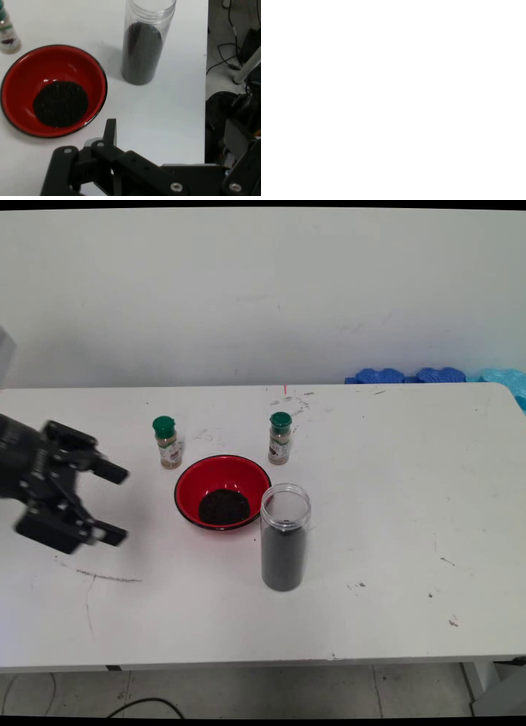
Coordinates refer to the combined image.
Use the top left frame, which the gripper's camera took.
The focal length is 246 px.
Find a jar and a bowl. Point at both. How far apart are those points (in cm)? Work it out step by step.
Jar: pixel (140, 53), depth: about 36.0 cm
Bowl: pixel (24, 73), depth: about 39.3 cm
Gap across the image: about 18.4 cm
Depth gap = 39.3 - 36.0 = 3.3 cm
Distance = sqrt(gap across the image^2 + depth gap^2) = sqrt(18.4^2 + 3.3^2) = 18.7 cm
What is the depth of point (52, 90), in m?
0.420
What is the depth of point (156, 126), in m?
0.414
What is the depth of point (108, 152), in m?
0.132
